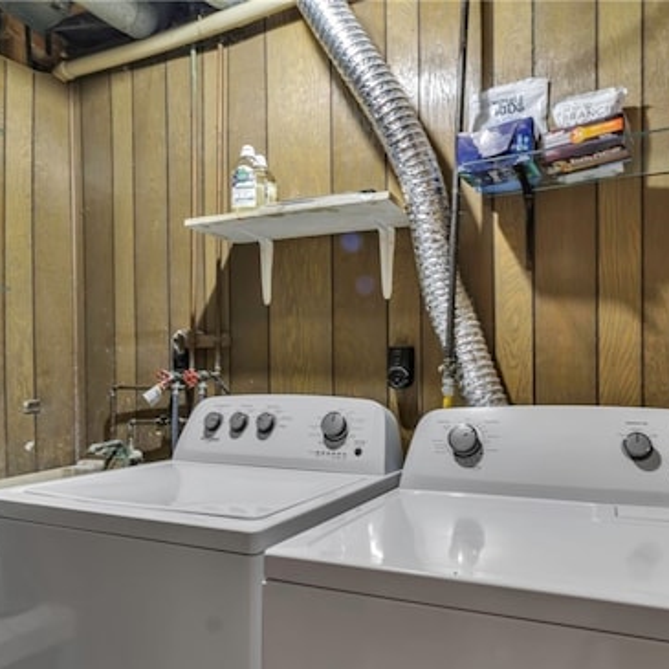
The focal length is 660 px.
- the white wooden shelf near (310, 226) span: 1.7 ft
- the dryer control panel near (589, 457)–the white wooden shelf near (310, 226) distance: 2.8 ft
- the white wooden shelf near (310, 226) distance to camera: 5.3 ft
